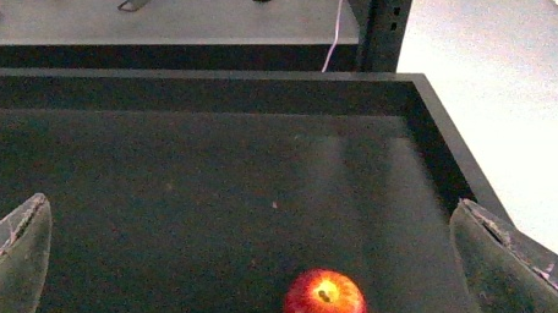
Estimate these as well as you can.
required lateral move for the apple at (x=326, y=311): right
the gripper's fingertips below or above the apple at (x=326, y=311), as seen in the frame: above
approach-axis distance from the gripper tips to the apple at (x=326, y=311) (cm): 21.5
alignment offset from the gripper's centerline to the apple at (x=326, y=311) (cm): 9.7 to the right / 31.6 down
